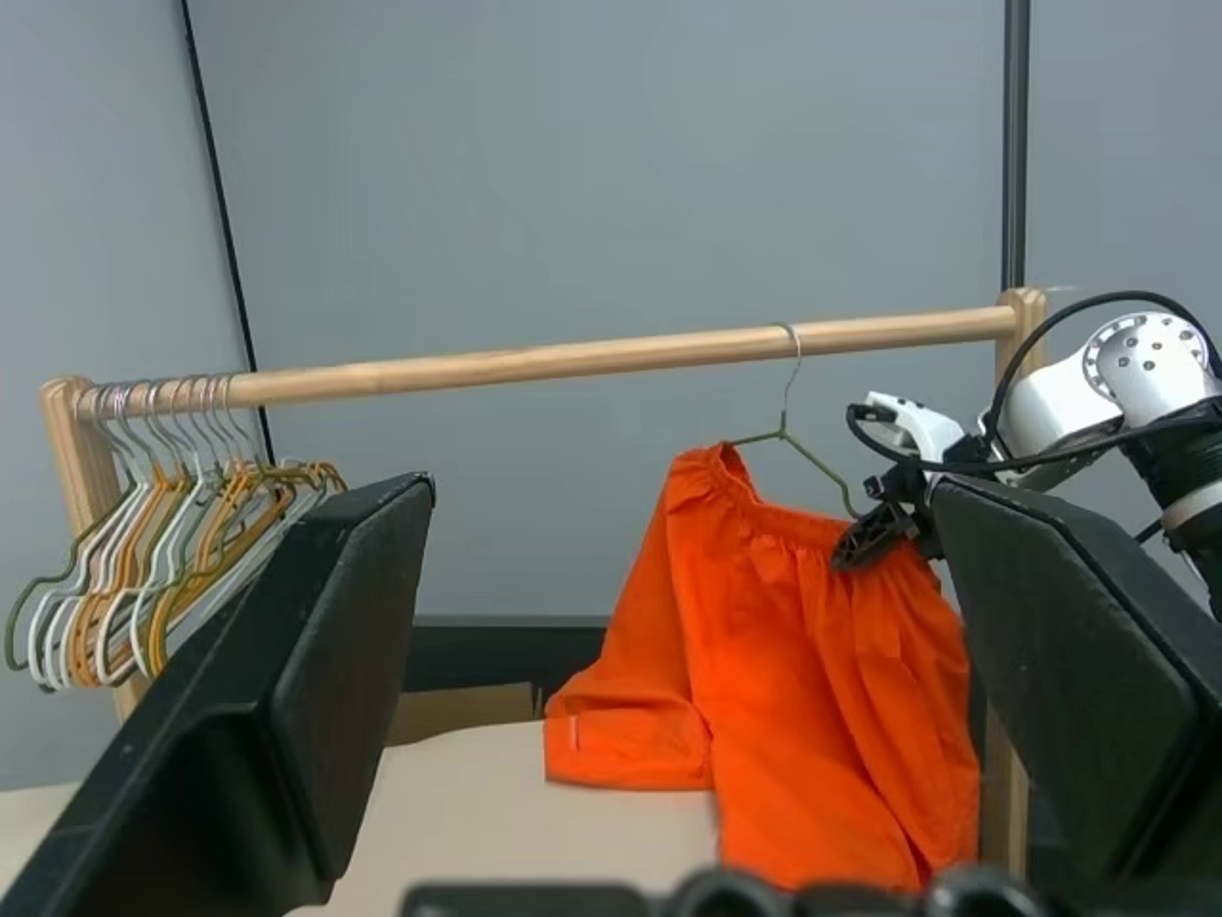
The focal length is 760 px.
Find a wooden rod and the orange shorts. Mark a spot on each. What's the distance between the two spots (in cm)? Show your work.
Wooden rod: at (575, 356), depth ~ 63.0 cm
Orange shorts: at (802, 669), depth ~ 59.1 cm
Difference across the image ~ 30.9 cm
Depth difference = 63.0 - 59.1 = 3.9 cm
Straight-line distance = sqrt(difference across the image**2 + depth difference**2) = sqrt(30.9**2 + 3.9**2) = 31.1 cm
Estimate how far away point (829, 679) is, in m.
0.556
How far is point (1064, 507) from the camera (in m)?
0.083
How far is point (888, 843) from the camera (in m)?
0.480
